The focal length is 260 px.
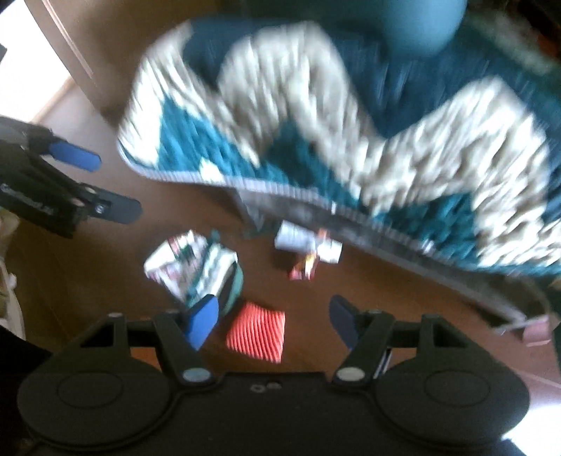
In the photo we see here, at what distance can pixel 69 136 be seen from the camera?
0.874 metres

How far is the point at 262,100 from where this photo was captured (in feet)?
0.572

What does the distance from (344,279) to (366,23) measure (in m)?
0.406

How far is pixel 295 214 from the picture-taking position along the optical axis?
0.405m

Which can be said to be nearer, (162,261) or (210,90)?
(210,90)

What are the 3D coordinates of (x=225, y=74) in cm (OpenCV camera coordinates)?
(-3.6, -12.2, 16.5)

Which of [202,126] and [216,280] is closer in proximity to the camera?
[202,126]

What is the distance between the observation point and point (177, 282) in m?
0.489

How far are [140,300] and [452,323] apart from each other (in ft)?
2.095

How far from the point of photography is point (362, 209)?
0.255 meters

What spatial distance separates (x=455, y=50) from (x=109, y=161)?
2.961ft

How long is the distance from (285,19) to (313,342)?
451mm

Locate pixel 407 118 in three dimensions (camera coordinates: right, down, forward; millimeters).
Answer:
(80, -72, 130)

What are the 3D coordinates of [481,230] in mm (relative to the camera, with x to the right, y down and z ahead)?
(173, -6, 168)

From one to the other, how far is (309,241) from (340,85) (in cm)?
36.2

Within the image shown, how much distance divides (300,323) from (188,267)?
0.237 metres

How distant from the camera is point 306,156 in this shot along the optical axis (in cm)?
21.2

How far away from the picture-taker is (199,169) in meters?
0.311

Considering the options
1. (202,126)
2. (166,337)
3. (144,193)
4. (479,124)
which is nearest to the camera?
(166,337)

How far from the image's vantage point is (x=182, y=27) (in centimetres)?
18.2

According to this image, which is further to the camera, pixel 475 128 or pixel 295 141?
pixel 295 141

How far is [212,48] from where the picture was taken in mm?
156

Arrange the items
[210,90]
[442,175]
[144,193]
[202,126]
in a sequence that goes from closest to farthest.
[442,175], [210,90], [202,126], [144,193]
